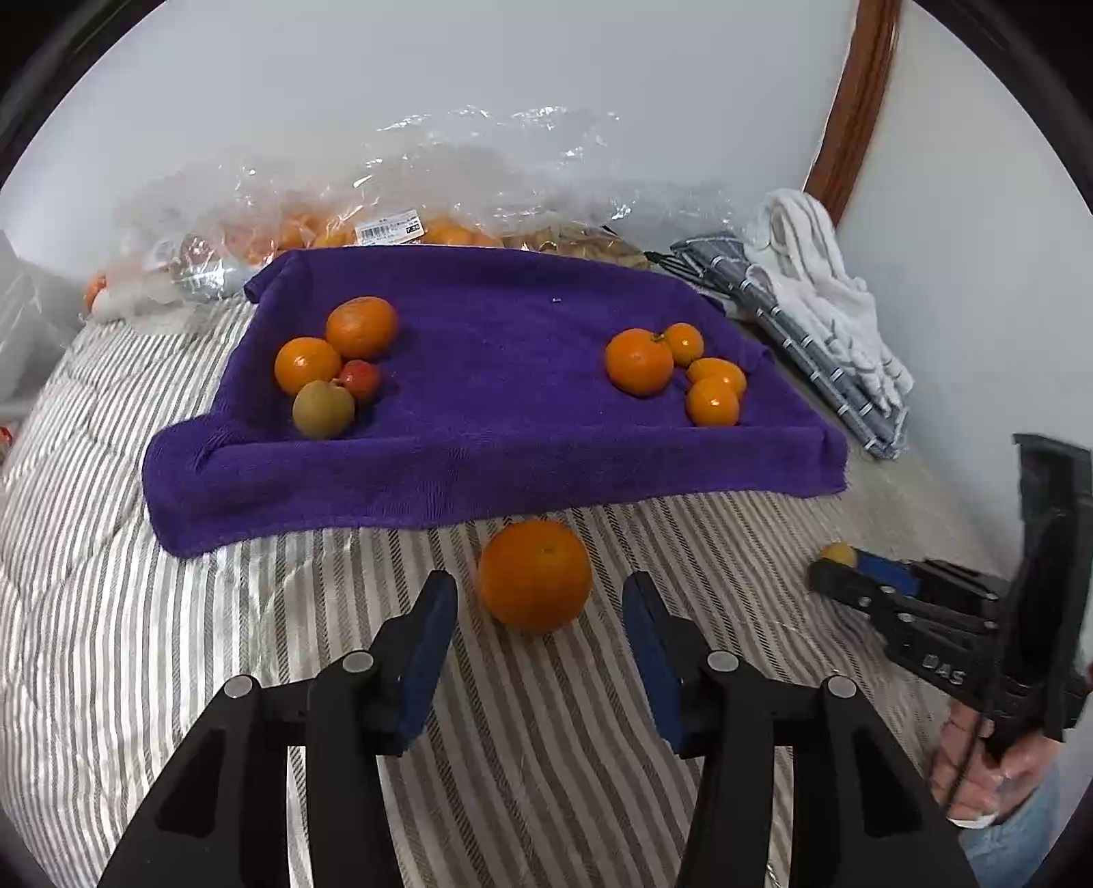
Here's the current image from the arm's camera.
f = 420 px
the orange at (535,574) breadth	0.039 metres.
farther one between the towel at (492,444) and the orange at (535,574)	The towel.
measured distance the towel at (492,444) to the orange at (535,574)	0.049 metres.
